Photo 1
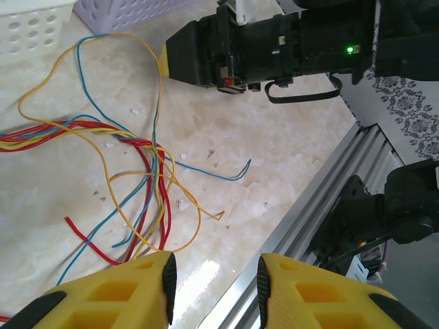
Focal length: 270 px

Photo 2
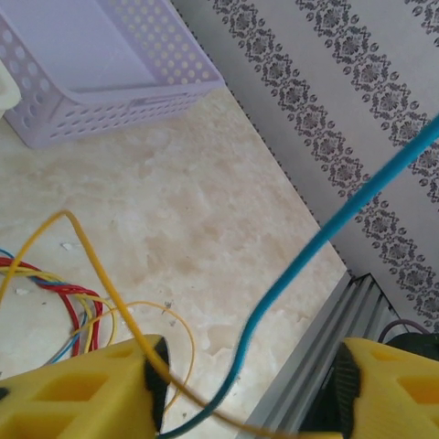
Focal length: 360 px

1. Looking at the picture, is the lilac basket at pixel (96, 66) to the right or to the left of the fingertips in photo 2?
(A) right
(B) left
B
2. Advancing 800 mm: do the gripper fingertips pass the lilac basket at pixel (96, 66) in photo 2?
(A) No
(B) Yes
B
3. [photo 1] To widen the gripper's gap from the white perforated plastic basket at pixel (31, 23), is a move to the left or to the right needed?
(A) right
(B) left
A
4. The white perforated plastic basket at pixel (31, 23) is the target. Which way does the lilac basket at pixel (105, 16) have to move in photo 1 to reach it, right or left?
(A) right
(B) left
B
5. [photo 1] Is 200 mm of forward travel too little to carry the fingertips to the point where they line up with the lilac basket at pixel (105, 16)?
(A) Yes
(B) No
A
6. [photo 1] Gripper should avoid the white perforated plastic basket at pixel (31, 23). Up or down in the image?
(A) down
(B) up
A
